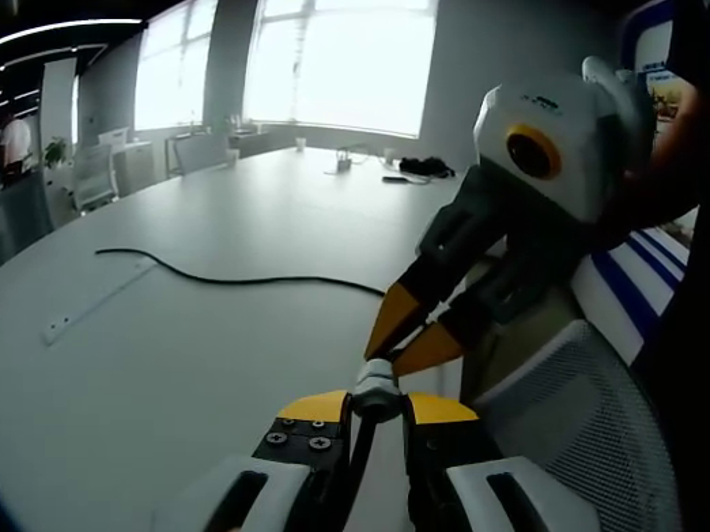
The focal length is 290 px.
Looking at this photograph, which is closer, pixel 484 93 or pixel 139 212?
pixel 139 212

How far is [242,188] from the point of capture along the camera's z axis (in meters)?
0.969

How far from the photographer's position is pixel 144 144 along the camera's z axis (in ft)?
8.449

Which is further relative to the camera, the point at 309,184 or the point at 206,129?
the point at 206,129

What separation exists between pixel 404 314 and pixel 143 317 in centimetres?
41.7

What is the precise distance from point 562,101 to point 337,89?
105.35 inches

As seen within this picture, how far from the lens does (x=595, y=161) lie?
7.7 centimetres

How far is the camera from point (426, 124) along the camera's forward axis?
208.3 centimetres

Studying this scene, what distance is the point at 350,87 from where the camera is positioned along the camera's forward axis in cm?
221.2

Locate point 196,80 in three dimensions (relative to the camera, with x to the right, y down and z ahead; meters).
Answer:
(-1.999, -2.249, 2.601)

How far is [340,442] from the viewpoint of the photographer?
75 mm

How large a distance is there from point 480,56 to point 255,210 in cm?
211.5

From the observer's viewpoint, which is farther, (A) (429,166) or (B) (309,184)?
(A) (429,166)

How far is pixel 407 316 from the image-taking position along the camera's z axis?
0.506ft

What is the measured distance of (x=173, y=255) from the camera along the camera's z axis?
0.524 metres

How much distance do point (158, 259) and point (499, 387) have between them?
62.9cm

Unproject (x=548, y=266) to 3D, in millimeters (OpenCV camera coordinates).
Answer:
(99, 0, 124)

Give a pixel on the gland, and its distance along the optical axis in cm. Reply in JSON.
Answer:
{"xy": [374, 381], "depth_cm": 11.4}
